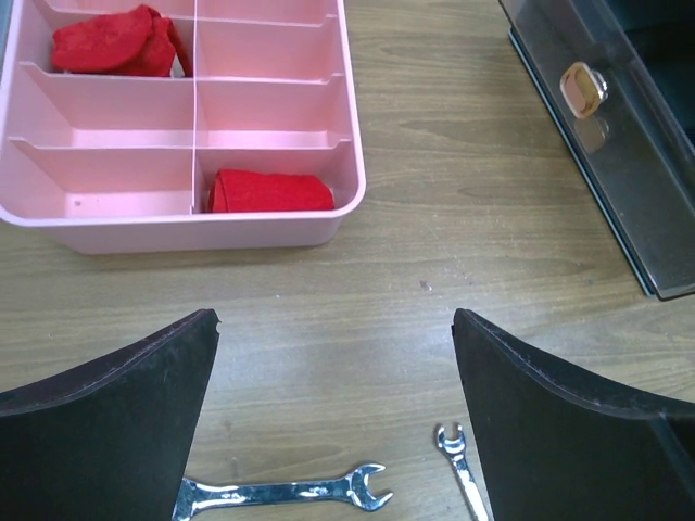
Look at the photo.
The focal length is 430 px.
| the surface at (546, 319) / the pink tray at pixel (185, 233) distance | 31.6 cm |
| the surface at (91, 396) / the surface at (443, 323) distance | 31.6 cm |
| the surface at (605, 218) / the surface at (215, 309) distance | 38.9 cm |
